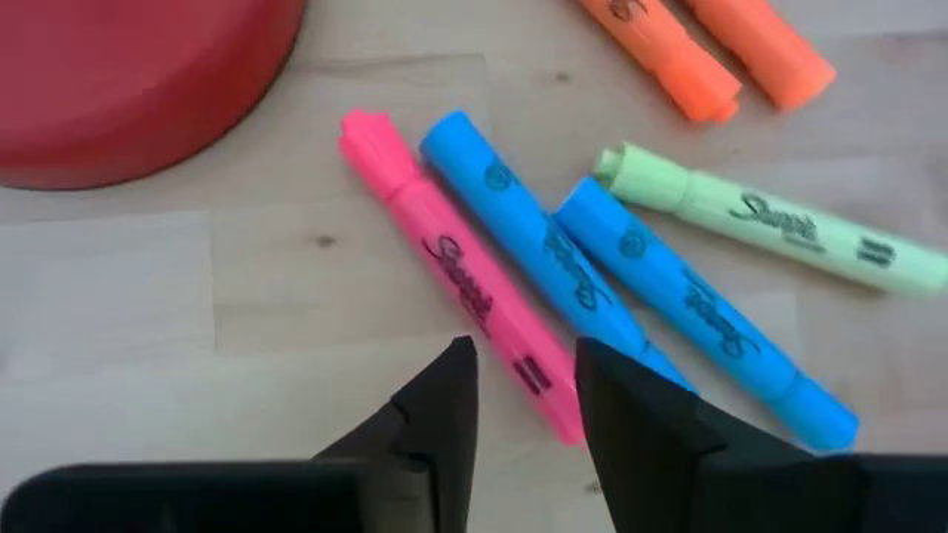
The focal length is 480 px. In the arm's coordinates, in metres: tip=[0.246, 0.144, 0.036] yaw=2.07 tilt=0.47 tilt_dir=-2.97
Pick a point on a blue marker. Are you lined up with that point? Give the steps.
Blue marker: pixel (608, 230)
Spot straight below the gripper: (491, 346)
Offset right in the image ≈ 0.037 m
Offset up in the image ≈ 0.037 m
Image right, in the arm's axes = (cos(yaw), sin(yaw)) = (cos(2.07), sin(2.07)) = (-0.479, 0.878)
Image up, in the arm's axes = (-sin(yaw), cos(yaw)) = (-0.878, -0.479)
Move = offset right * image right + offset up * image up = 0.037 * (-0.479, 0.878) + 0.037 * (-0.878, -0.479) = (-0.050, 0.015) m
New position = tip + move = (0.246, 0.144) + (-0.050, 0.015) = (0.196, 0.159) m
Distance to move = sqrt((-0.050)^2 + 0.015^2) = 0.052 m
Lined up (within 0.02 m)? 0.052 >= 0.02, so no
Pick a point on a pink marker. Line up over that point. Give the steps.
Pink marker: pixel (462, 265)
Spot straight below the gripper: (491, 346)
Offset right in the image ≈ -0.009 m
Offset up in the image ≈ 0.024 m
Image right, in the arm's axes = (cos(yaw), sin(yaw)) = (cos(2.07), sin(2.07)) = (-0.479, 0.878)
Image up, in the arm's axes = (-sin(yaw), cos(yaw)) = (-0.878, -0.479)
Move = offset right * image right + offset up * image up = -0.009 * (-0.479, 0.878) + 0.024 * (-0.878, -0.479) = (-0.017, -0.019) m
New position = tip + move = (0.246, 0.144) + (-0.017, -0.019) = (0.229, 0.125) m
Distance to move = sqrt((-0.017)^2 + (-0.019)^2) = 0.025 m
Lined up before moving (within 0.02 m)? 0.025 >= 0.02, so no
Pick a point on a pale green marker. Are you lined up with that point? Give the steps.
Pale green marker: pixel (864, 253)
Spot straight below the gripper: (491, 346)
Offset right in the image ≈ 0.130 m
Offset up in the image ≈ 0.030 m
Image right, in the arm's axes = (cos(yaw), sin(yaw)) = (cos(2.07), sin(2.07)) = (-0.479, 0.878)
Image up, in the arm's axes = (-sin(yaw), cos(yaw)) = (-0.878, -0.479)
Move = offset right * image right + offset up * image up = 0.130 * (-0.479, 0.878) + 0.030 * (-0.878, -0.479) = (-0.089, 0.100) m
New position = tip + move = (0.246, 0.144) + (-0.089, 0.100) = (0.157, 0.244) m
Distance to move = sqrt((-0.089)^2 + 0.100^2) = 0.134 m
Lined up (within 0.02 m)? 0.134 >= 0.02, so no
